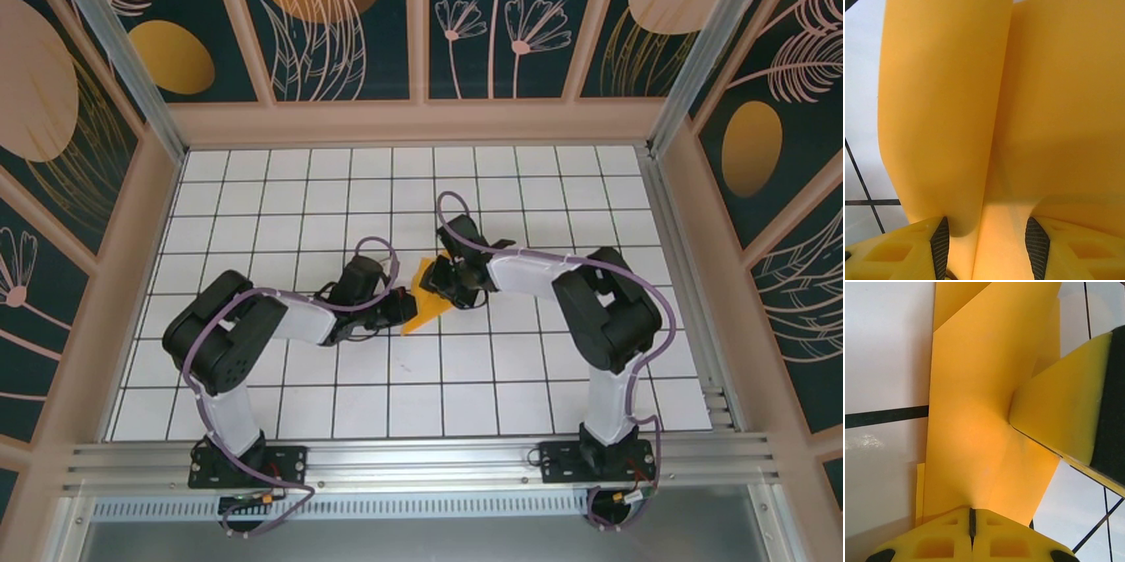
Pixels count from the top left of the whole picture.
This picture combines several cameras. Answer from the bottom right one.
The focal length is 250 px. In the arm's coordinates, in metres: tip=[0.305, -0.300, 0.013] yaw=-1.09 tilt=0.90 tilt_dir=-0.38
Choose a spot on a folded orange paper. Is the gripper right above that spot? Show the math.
Folded orange paper: pixel (976, 403)
Spot straight below the gripper: (962, 518)
Gap right in the picture ≈ 0.001 m
Gap up in the picture ≈ 0.045 m
Picture right, in the arm's axes = (cos(yaw), sin(yaw)) = (cos(-1.09), sin(-1.09)) = (0.462, -0.887)
Picture up, in the arm's axes = (-sin(yaw), cos(yaw)) = (0.887, 0.462)
Move = gap right * picture right + gap up * picture up = 0.001 * (0.462, -0.887) + 0.045 * (0.887, 0.462) = (0.040, 0.020) m
Target = tip + move = (0.305, -0.300) + (0.040, 0.020) = (0.345, -0.280) m
Length of the move = sqrt(0.040^2 + 0.020^2) = 0.045 m
Lined up (within 0.02 m)? 0.045 >= 0.02, so no
